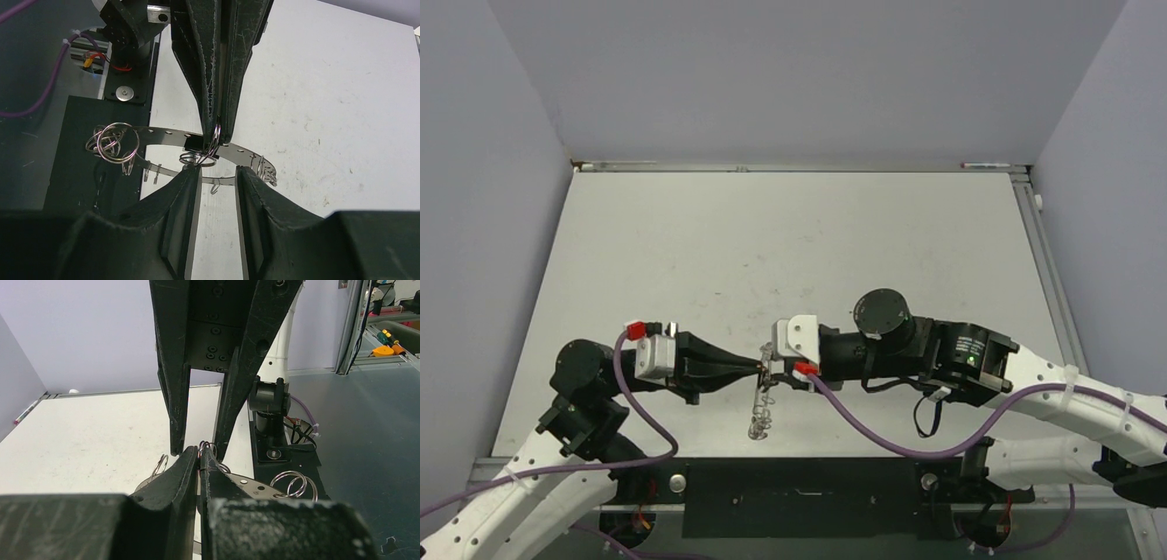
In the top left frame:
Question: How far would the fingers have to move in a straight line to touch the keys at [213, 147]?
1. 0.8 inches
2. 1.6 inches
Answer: 1. 0.8 inches

